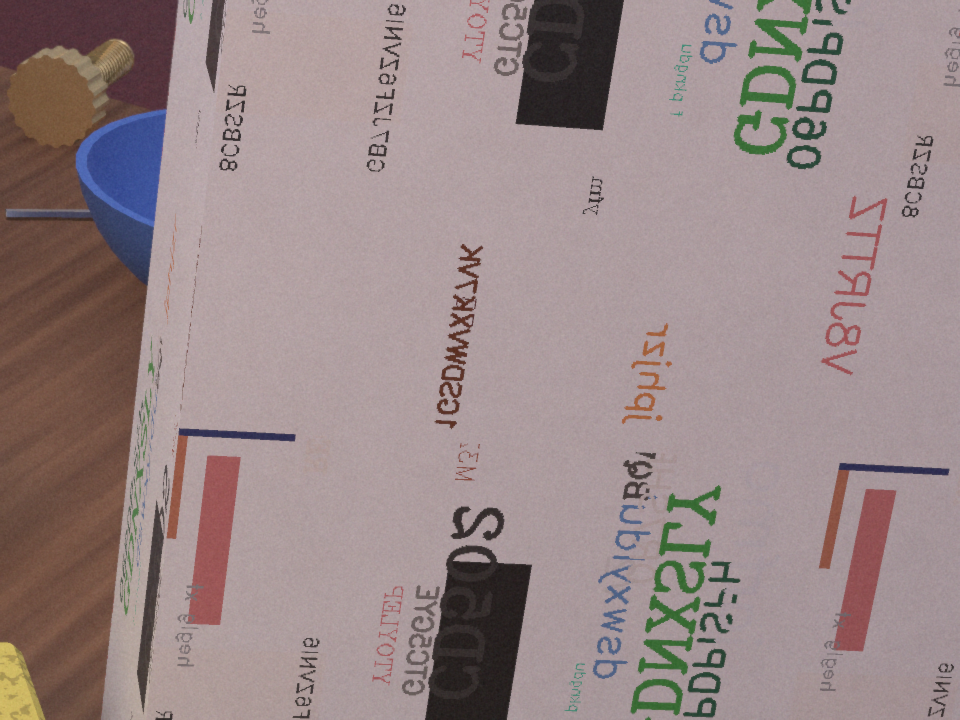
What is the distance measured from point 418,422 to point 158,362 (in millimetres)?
58

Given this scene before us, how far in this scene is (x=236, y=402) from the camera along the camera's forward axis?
61.8 cm

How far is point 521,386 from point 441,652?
0.056 metres

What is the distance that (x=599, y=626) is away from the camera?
650 mm

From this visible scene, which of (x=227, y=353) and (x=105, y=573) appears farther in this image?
(x=105, y=573)

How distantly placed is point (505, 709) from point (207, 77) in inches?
5.33

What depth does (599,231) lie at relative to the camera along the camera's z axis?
0.616 meters

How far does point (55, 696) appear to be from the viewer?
29.30 inches

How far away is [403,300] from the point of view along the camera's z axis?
2.017ft

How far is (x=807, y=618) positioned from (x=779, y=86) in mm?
109

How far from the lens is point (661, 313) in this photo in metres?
0.625

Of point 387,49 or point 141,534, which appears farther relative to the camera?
point 141,534

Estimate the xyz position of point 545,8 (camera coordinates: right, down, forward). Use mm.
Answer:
(11, -60, 596)

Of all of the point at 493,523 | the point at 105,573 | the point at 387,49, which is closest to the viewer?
the point at 387,49

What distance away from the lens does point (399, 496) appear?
63.1 centimetres

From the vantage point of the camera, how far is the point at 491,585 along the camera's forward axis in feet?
2.108

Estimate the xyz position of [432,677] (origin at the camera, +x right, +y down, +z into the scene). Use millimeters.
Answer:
(-9, 59, 649)

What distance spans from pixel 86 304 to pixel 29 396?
6.3 cm

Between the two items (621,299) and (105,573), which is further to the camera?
(105,573)

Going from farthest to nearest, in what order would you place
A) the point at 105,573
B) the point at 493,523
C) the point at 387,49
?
the point at 105,573 > the point at 493,523 > the point at 387,49

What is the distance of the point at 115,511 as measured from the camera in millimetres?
827

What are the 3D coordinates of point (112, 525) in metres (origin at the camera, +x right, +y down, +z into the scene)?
(-0.087, 0.039, 0.820)
